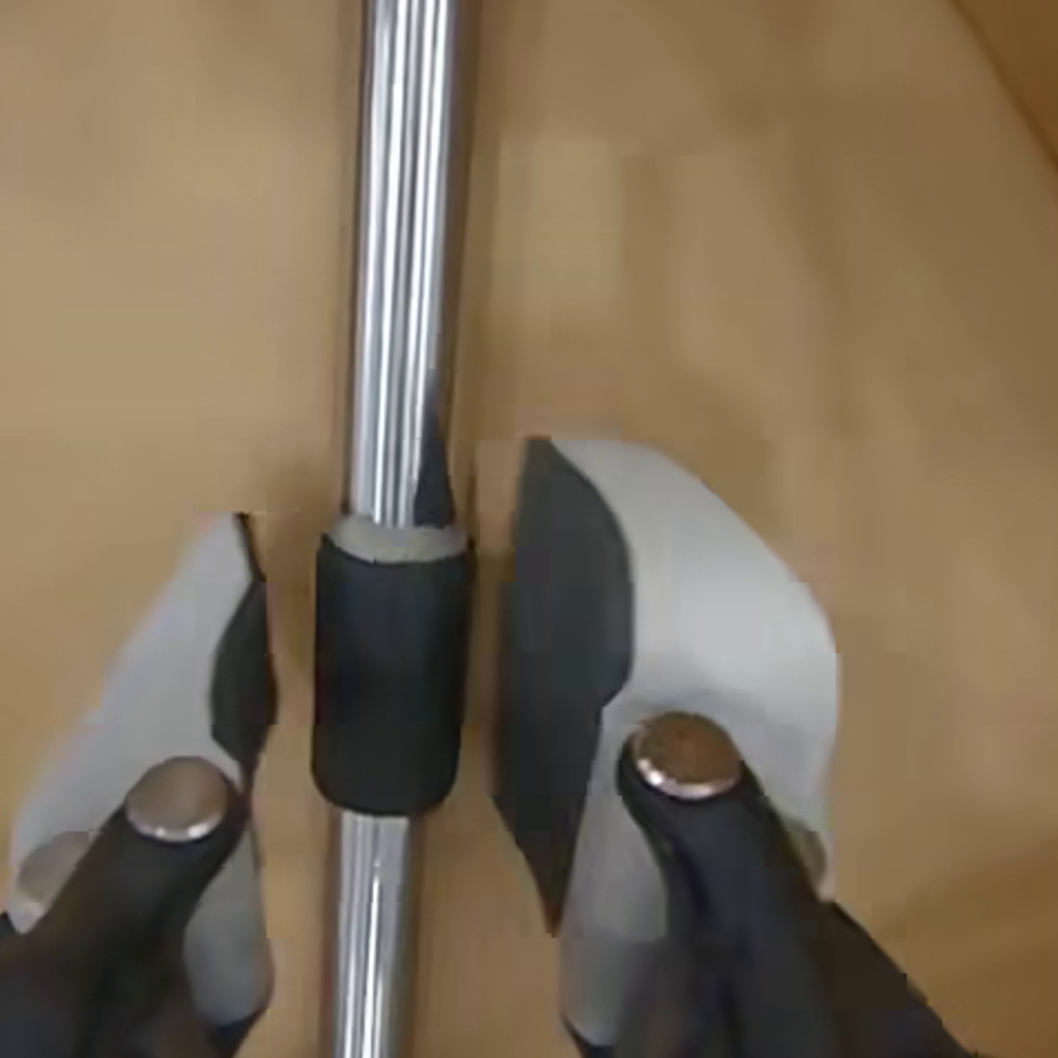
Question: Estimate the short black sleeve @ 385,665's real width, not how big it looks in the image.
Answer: 1.8 centimeters

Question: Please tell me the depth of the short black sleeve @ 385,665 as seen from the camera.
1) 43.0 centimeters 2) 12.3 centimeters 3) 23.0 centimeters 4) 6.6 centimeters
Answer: 2) 12.3 centimeters

